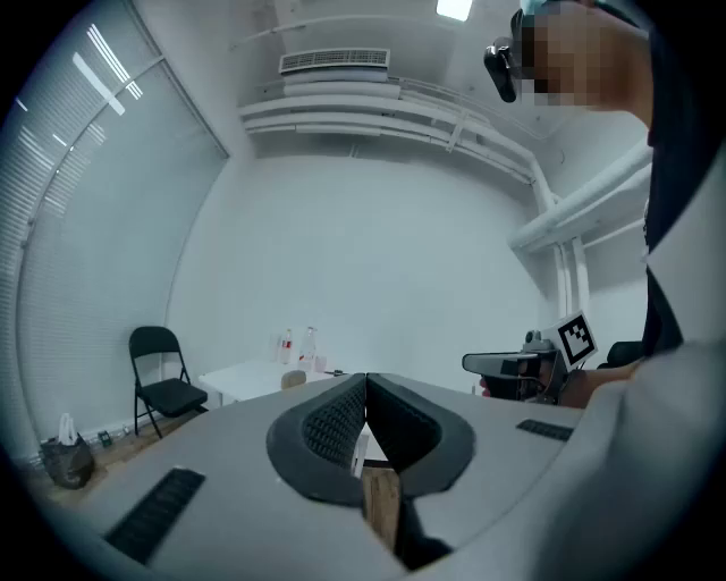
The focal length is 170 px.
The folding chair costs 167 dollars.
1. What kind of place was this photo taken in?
An indoor room with white walls
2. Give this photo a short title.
Gripper view of a white room
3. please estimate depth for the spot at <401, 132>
1.24 m
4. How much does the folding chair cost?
167 dollars
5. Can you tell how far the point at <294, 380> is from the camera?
0.75 m
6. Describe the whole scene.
A wide fisheye view shows a pale room with white walls, pipes near the ceiling and blinds on the left. A dark gripper points out over a grey surface, with a black folding chair and a white table holding bottles beyond it. On the right, a person is partly in view near a device with a black and white square marker.
